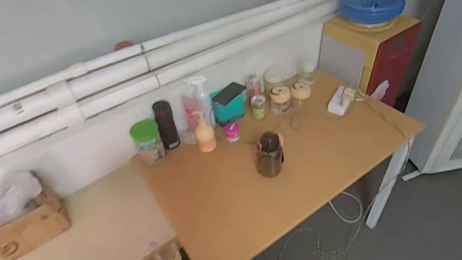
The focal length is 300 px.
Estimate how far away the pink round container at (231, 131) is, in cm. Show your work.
Edge pixels: (232, 121), (231, 142)
Actual size ≈ 7.8 cm
Size in the image = √((232 - 231)² + (142 - 121)²) = 21 px
Depth = focal length × actual size / size in the image = 300 × 7.8 / 21 = 111.4 cm
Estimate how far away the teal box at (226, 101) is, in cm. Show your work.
Edge pixels: (232, 82), (232, 121)
Actual size ≈ 16.0 cm
Size in the image = 121 - 82 = 39 px
Depth = focal length × actual size / size in the image = 300 × 16.0 / 39 = 123.1 cm
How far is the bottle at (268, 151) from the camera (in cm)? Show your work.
Edge pixels: (271, 131), (268, 177)
Actual size ≈ 15.3 cm
Size in the image = √((271 - 268)² + (177 - 131)²) = 46 px
Depth = focal length × actual size / size in the image = 300 × 15.3 / 46 = 99.8 cm
